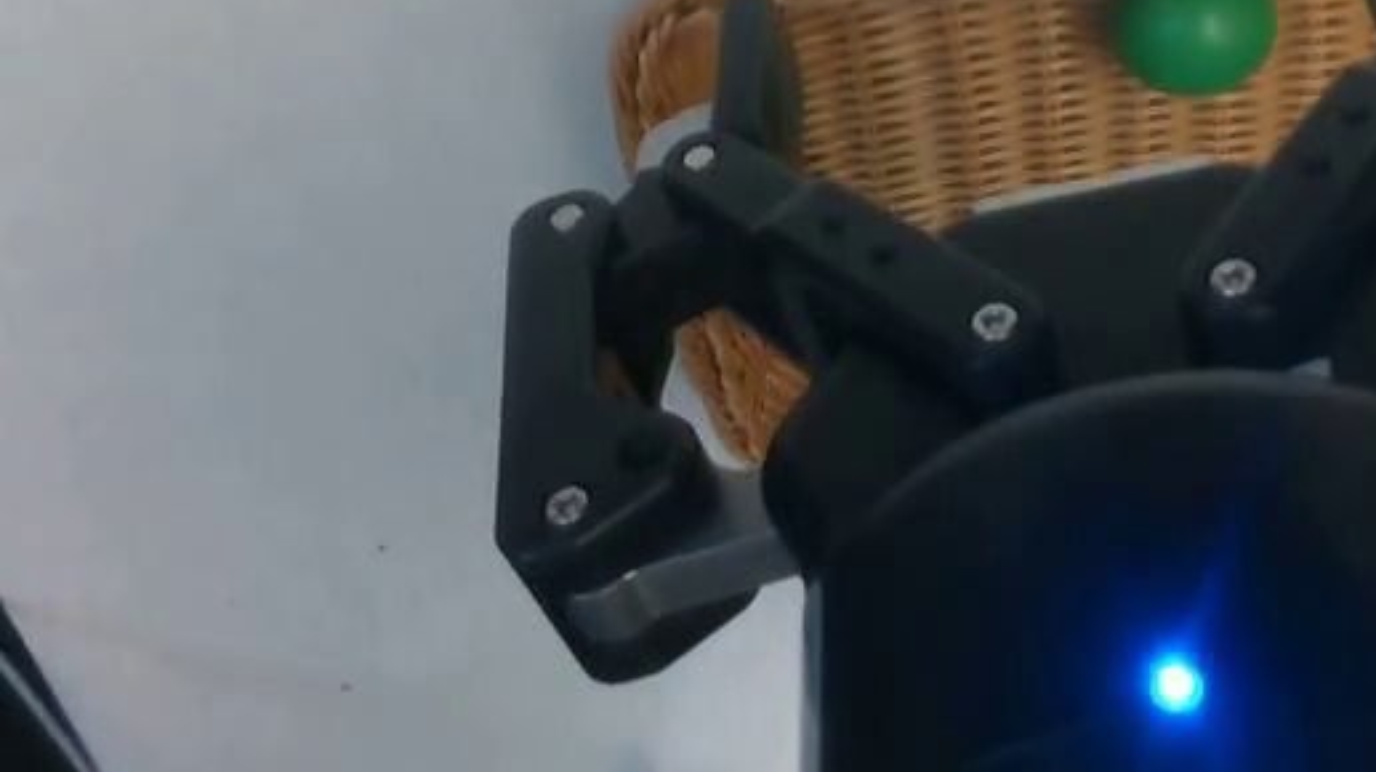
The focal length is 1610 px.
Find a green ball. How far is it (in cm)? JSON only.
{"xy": [1191, 22], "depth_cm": 42.2}
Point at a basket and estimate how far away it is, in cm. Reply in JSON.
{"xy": [962, 75], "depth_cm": 47.7}
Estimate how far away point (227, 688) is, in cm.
66.9
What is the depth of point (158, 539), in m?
0.618
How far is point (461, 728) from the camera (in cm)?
68.2
